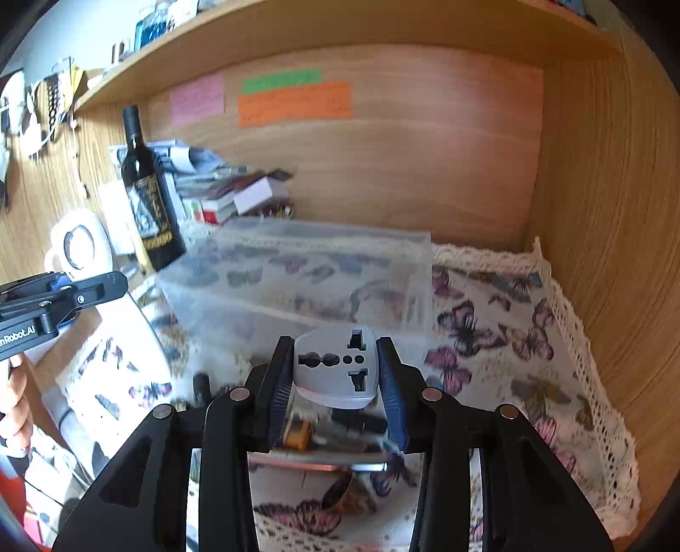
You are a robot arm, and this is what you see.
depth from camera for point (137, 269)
Its depth is about 397 millimetres.

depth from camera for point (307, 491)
Its depth is about 134 millimetres.

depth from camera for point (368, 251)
Its depth is about 385 millimetres.

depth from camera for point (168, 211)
Its depth is about 357 millimetres.

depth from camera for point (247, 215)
Its depth is about 411 millimetres.

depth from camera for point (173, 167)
Its depth is about 344 millimetres.

